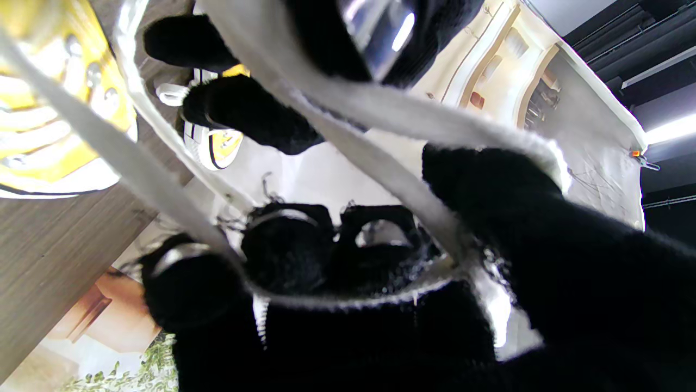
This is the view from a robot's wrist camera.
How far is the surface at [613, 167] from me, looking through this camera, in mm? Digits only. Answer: 932
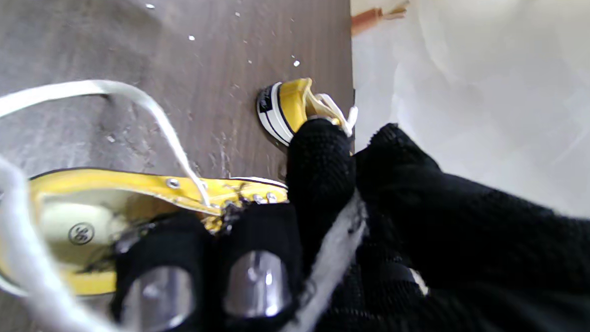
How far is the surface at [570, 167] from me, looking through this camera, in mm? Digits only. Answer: 391
